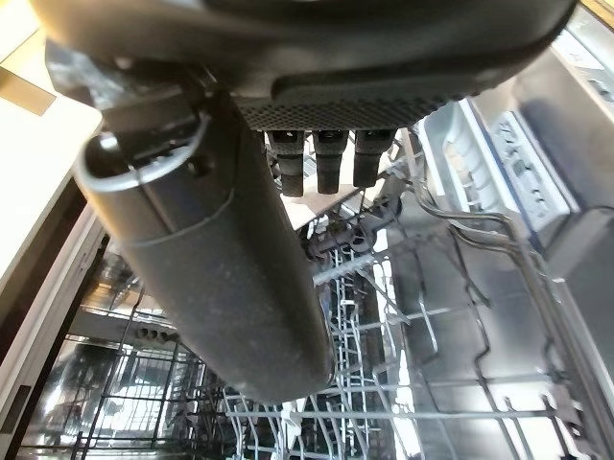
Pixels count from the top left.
Determine the distance from the point at column 244, row 354 to the point at column 226, row 338. (in centimeters)
Roughly 0.8 cm.
Give the depth of the point at column 168, row 304 relative to the camera. (in centimeters)
The depth is 6.4 cm.
Determine whether the point at column 244, row 354 is located at a distance greater than 20 cm from the camera.
no
